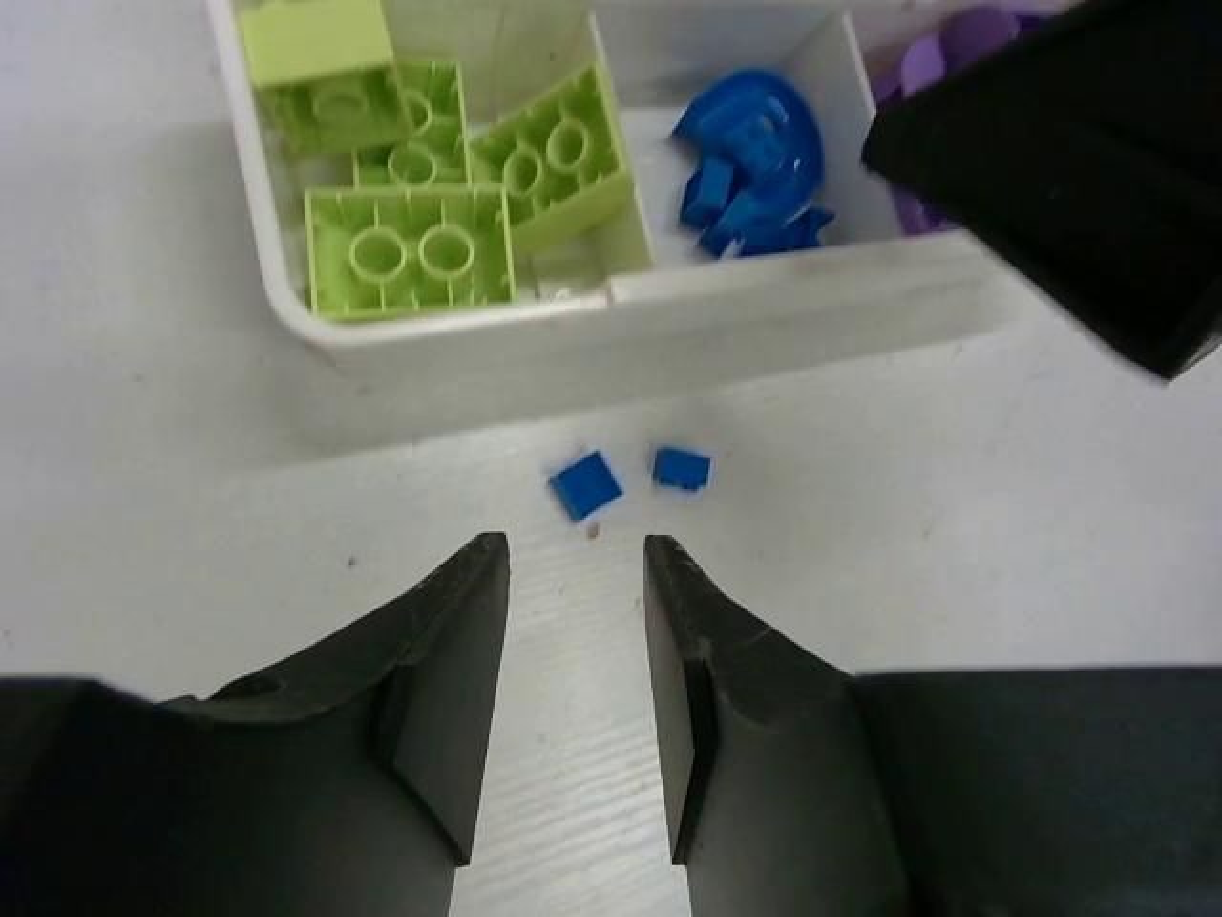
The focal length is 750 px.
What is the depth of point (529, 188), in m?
0.205
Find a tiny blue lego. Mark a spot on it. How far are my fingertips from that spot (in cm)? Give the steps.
Where the fingertips would meet: at (586, 550), depth ≈ 14.9 cm
Tiny blue lego: at (680, 469), depth ≈ 23.4 cm
Forward = object depth - fingertip depth = 23.4 - 14.9 = 8.5 cm
Right of the fingertips ≈ 2.6 cm
Down from the fingertips ≈ -1.6 cm
Distance = sqrt(forward^2 + right^2 + down^2) = sqrt(8.5^2 + 2.6^2 + (-1.6)^2) = 9.0 cm
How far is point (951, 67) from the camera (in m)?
0.253
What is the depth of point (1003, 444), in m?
0.283
